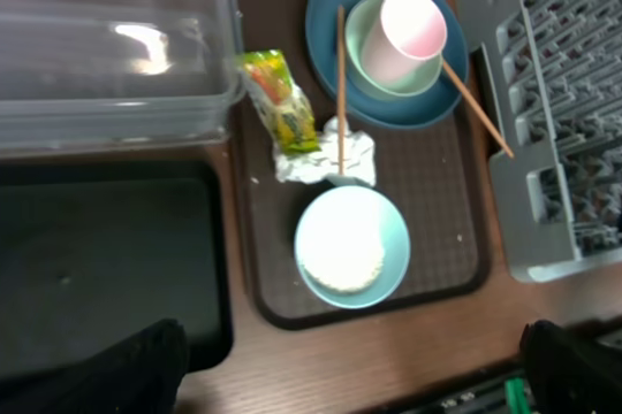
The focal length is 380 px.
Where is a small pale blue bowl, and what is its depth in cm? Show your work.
Pixel: (349, 200)
Endpoints: (353, 186), (353, 308)
Apparent size = 308 - 186 = 122 px
Actual size ≈ 12.3 cm
Distance from the camera = focal length × actual size / apparent size = 380 × 12.3 / 122 = 38.3 cm
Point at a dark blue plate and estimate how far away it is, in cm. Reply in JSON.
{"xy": [414, 113], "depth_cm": 43.8}
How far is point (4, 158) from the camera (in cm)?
31.3
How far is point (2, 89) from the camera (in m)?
0.318
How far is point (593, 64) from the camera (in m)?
0.533
